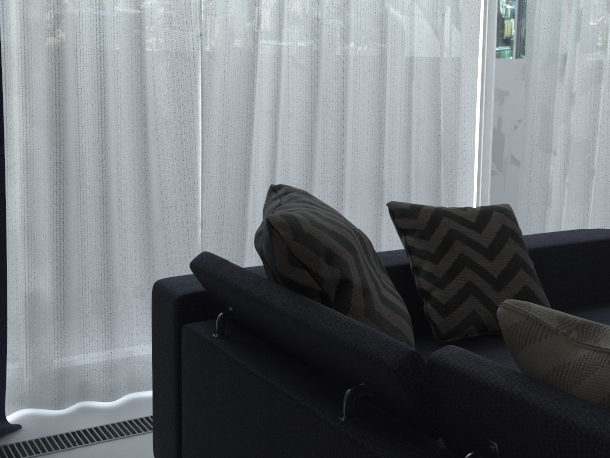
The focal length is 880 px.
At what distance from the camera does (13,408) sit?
261cm

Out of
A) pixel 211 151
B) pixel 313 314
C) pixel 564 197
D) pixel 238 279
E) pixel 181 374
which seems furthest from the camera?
pixel 564 197

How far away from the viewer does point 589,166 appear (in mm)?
3495

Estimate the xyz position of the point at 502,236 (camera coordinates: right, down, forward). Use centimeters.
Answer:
(54, 2, 241)

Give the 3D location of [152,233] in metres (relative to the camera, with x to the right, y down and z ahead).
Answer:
(-0.46, 0.01, 2.66)

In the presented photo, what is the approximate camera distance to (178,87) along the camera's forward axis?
2.65 m

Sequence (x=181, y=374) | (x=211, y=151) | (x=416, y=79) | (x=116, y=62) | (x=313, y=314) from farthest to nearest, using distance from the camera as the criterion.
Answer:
(x=416, y=79) > (x=211, y=151) > (x=116, y=62) > (x=181, y=374) > (x=313, y=314)

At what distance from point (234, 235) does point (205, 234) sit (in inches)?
3.8

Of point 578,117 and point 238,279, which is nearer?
point 238,279

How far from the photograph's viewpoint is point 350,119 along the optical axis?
3021mm

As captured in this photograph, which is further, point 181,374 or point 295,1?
point 295,1

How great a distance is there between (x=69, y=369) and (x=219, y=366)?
93 centimetres

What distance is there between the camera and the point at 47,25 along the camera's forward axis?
2.41m

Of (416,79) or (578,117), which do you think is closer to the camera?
(416,79)

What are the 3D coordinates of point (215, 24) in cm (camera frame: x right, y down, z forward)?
(-28, -63, 268)

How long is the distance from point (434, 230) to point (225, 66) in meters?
0.90

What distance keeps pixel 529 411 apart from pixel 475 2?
230 centimetres

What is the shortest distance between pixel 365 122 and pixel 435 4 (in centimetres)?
49

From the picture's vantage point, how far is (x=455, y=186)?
3.27 metres

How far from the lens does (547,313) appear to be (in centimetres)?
123

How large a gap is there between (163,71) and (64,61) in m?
0.31

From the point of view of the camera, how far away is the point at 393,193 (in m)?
3.15

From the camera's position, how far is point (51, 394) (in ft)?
8.62
